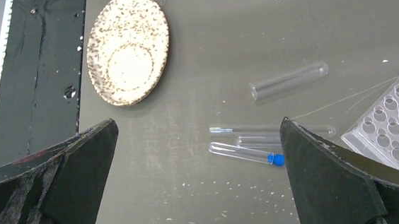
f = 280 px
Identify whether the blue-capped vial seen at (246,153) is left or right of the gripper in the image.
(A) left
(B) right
B
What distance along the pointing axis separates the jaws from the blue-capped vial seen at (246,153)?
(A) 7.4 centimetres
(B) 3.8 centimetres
A
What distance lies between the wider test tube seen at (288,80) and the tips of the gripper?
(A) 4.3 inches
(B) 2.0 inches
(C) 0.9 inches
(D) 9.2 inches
D
